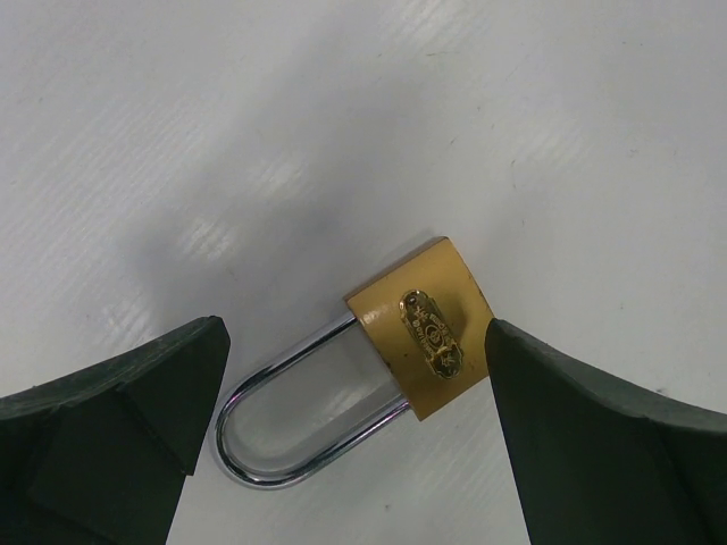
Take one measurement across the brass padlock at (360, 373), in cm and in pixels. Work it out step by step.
Real span: about 11.6 cm
Edge pixels: (222, 466), (480, 294)
Span in the image = sqrt((480 - 222)^2 + (466 - 294)^2) = 310 px
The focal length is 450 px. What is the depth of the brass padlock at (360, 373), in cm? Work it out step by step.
Distance from the camera = focal length * real span / span in the image = 450 * 11.6 / 310 = 16.8 cm
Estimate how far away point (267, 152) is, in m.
0.16
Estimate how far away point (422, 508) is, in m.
0.19
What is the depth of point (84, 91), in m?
0.14
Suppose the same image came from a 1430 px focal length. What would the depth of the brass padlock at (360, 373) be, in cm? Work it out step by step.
Distance from the camera = focal length * real span / span in the image = 1430 * 11.6 / 310 = 53.5 cm
